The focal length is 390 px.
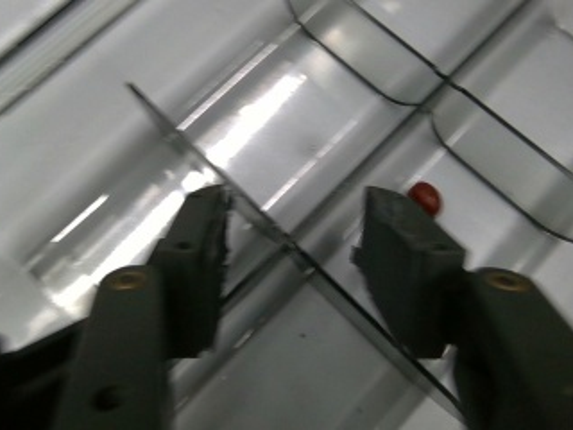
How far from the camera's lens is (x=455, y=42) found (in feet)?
0.44

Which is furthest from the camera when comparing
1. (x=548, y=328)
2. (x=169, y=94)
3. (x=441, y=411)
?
(x=169, y=94)

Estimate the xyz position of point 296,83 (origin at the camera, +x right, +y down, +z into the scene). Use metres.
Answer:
(0.003, -0.043, 0.129)

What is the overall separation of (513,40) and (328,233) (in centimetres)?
9.2

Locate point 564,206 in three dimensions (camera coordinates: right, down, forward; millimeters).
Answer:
(84, -2, 120)

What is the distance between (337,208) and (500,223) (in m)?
0.05

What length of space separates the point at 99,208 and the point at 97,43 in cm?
6.0

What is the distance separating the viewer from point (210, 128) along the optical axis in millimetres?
125

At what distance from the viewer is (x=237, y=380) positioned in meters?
0.11

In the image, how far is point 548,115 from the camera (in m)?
0.13

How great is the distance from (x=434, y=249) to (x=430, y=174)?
0.217ft

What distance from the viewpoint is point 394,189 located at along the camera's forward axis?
0.394 ft

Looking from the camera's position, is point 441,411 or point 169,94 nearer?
point 441,411

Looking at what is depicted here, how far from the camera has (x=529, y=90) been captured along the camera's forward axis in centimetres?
12.9

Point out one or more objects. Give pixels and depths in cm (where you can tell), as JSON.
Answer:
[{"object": "thin clear divider wall", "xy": [246, 206]}, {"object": "tiny red bead", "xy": [425, 196], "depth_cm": 10.1}]

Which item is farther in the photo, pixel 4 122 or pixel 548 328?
pixel 4 122

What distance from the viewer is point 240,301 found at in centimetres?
11.1

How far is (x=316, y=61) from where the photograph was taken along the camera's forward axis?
0.13 metres
